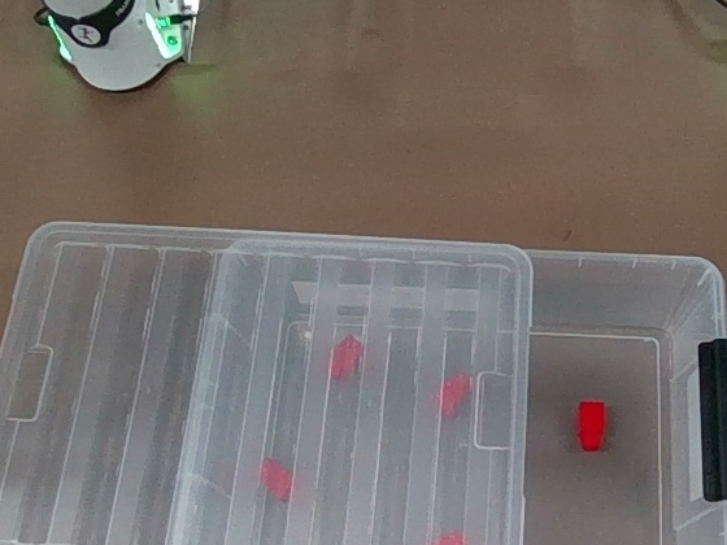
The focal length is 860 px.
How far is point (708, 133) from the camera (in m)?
1.262
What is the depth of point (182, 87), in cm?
130.7
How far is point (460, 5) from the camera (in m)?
1.338
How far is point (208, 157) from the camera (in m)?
1.261
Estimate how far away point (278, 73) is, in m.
1.314
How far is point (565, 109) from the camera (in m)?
1.277
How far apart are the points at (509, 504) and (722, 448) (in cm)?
23.4
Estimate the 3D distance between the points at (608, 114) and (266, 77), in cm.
52.4
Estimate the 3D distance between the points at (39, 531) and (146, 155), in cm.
61.6
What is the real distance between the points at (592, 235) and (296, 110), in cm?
48.3
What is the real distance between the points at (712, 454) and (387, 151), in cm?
65.1
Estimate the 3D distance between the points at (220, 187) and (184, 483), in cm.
51.7
